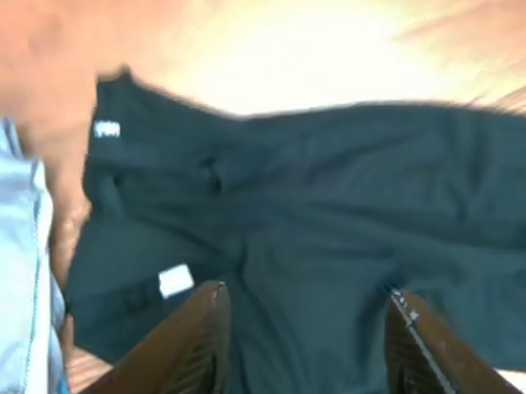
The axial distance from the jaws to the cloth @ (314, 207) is 32.7 cm.
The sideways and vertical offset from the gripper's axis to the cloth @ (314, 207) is 0.3 cm right and 20.0 cm down.
